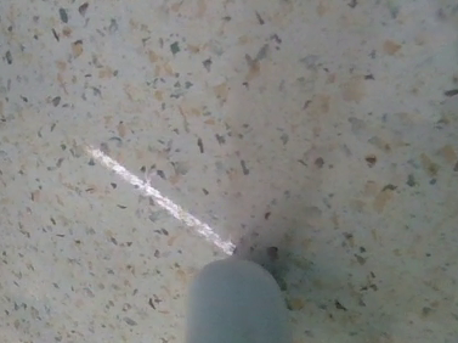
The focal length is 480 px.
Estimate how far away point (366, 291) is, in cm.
10.6
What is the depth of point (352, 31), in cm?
8.8
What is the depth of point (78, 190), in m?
0.136
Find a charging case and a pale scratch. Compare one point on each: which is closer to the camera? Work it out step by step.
Charging case: at (233, 331), depth: about 8.5 cm
Pale scratch: at (164, 203), depth: about 12.3 cm
Compare the depths: 8.5 < 12.3
Answer: charging case
